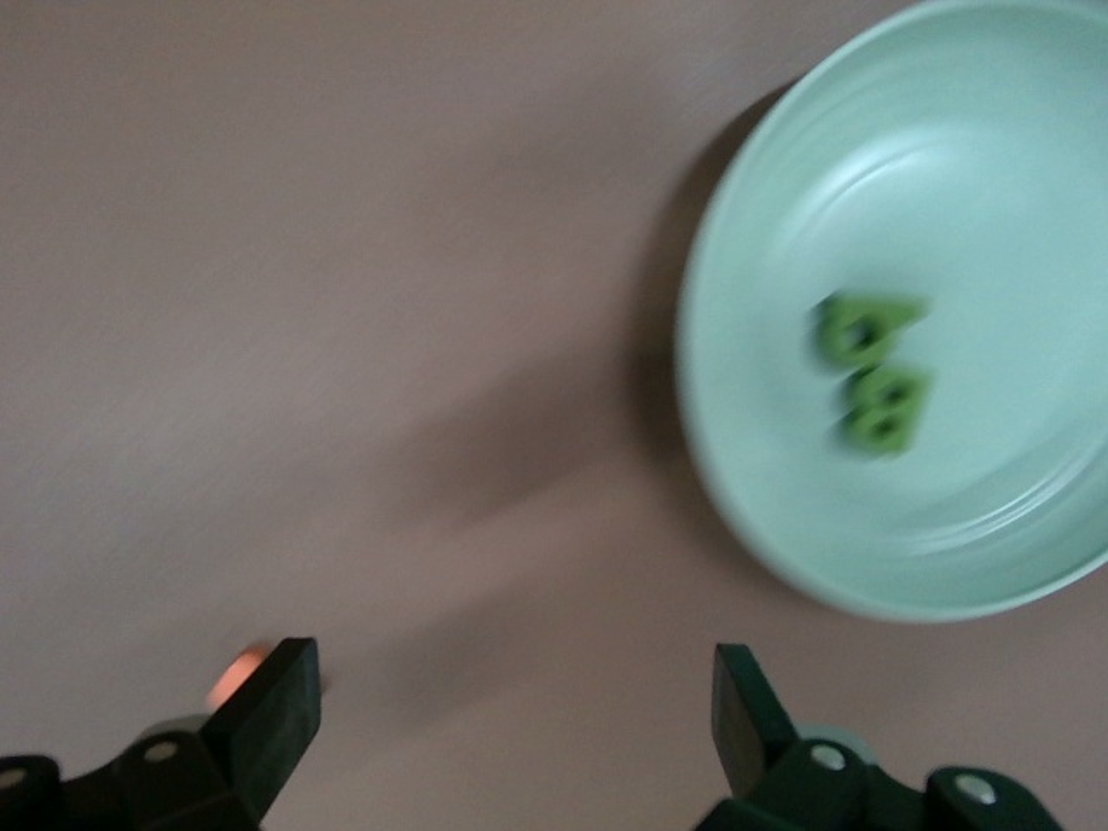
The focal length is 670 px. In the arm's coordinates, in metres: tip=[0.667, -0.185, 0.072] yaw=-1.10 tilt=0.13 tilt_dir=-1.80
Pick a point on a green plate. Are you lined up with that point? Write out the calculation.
Green plate: pixel (972, 556)
Where the gripper would land: (508, 559)
Gap right in the picture ≈ 0.170 m
Gap up in the picture ≈ -0.003 m
Picture right, in the arm's axes = (cos(yaw), sin(yaw)) = (cos(-1.10), sin(-1.10)) = (0.454, -0.891)
Picture up, in the arm's axes = (-sin(yaw), cos(yaw)) = (0.891, 0.454)
Move = gap right × picture right + gap up × picture up = 0.170 × (0.454, -0.891) + (-0.003) × (0.891, 0.454) = (0.075, -0.153) m
Target = tip + move = (0.667, -0.185) + (0.075, -0.153) = (0.742, -0.338) m
Distance to move = √(0.075² + (-0.153)²) = 0.170 m
Lined up (within 0.02 m)? 0.170 ≥ 0.02, so no
